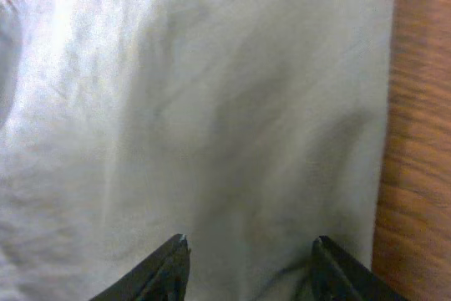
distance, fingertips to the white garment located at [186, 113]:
7 cm
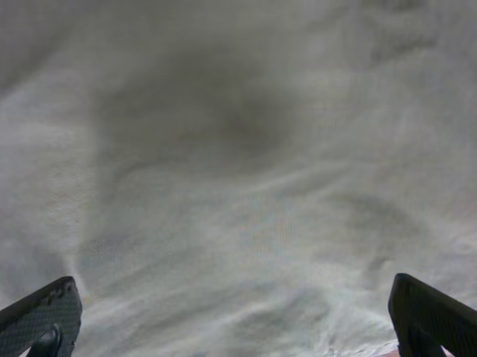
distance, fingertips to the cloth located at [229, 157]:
5 cm
